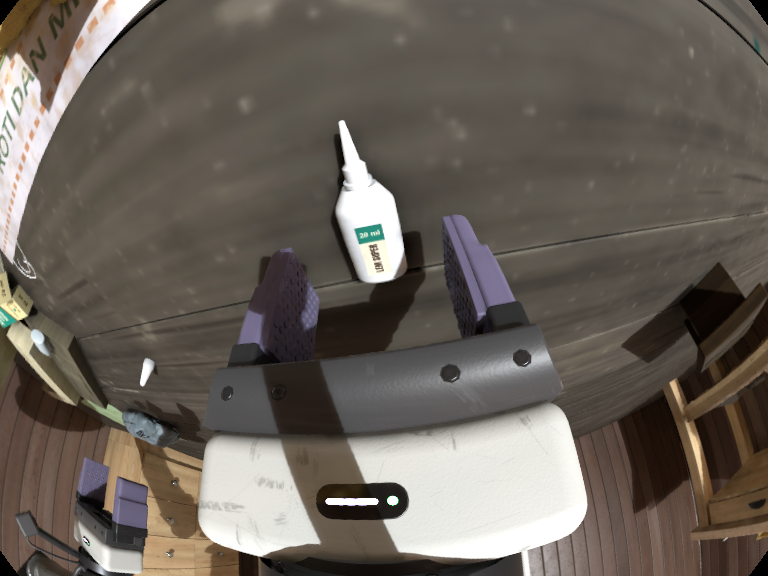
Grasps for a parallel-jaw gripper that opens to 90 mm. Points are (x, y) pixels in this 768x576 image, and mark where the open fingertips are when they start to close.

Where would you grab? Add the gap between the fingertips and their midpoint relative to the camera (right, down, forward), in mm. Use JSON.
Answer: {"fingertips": [[316, 211], [416, 192]], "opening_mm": 51, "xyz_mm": [-9, -43, 133]}

